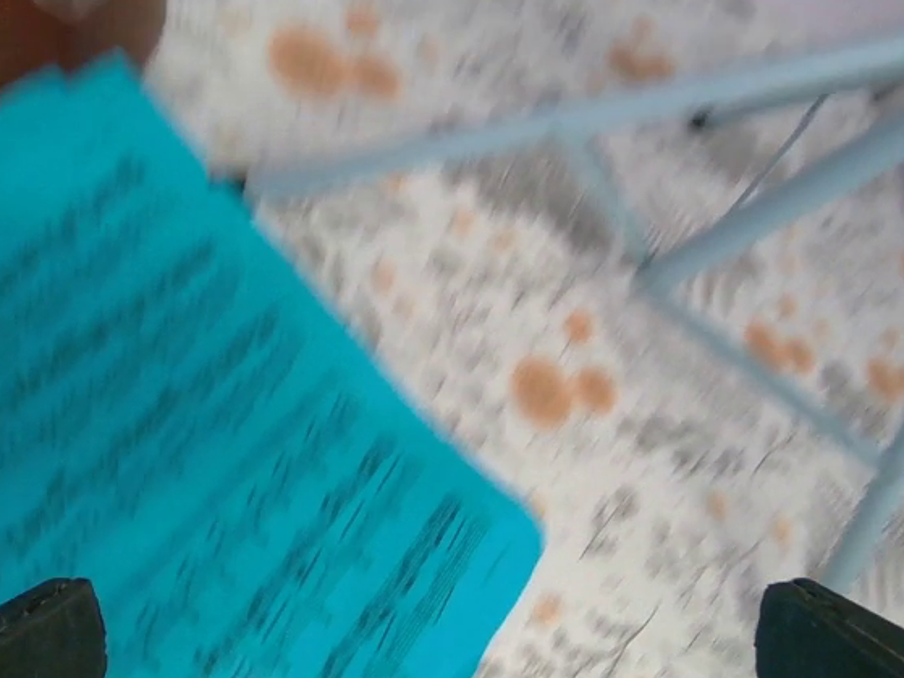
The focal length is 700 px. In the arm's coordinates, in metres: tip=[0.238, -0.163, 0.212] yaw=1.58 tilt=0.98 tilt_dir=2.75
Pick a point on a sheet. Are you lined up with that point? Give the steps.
Sheet: at (55, 390)
Where the gripper would land if lowered vertically: (169, 661)
Error right in the picture: about -0.054 m
Error up in the picture: about 0.094 m
Picture right, in the arm's axes = (cos(yaw), sin(yaw)) = (cos(1.58), sin(1.58)) = (-0.009, 1.000)
Picture up, in the arm's axes = (-sin(yaw), cos(yaw)) = (-1.000, -0.009)
Move = error right * picture right + error up * picture up = -0.054 * (-0.009, 1.000) + 0.094 * (-1.000, -0.009) = (-0.094, -0.055) m
New position = tip + move = (0.238, -0.163) + (-0.094, -0.055) = (0.144, -0.218) m
Length of the move = sqrt((-0.094)^2 + (-0.055)^2) = 0.109 m
Lined up (within 0.02 m)? 0.109 >= 0.02, so no
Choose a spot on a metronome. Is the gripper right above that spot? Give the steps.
Metronome: at (8, 26)
Where the gripper would land if lowered vertically: (169, 661)
Error right in the picture: about -0.097 m
Error up in the picture: about 0.216 m
Picture right, in the arm's axes = (cos(yaw), sin(yaw)) = (cos(1.58), sin(1.58)) = (-0.009, 1.000)
Picture up, in the arm's axes = (-sin(yaw), cos(yaw)) = (-1.000, -0.009)
Move = error right * picture right + error up * picture up = -0.097 * (-0.009, 1.000) + 0.216 * (-1.000, -0.009) = (-0.215, -0.099) m
New position = tip + move = (0.238, -0.163) + (-0.215, -0.099) = (0.023, -0.262) m
Length of the move = sqrt((-0.215)^2 + (-0.099)^2) = 0.237 m
Lined up (within 0.02 m)? 0.237 >= 0.02, so no
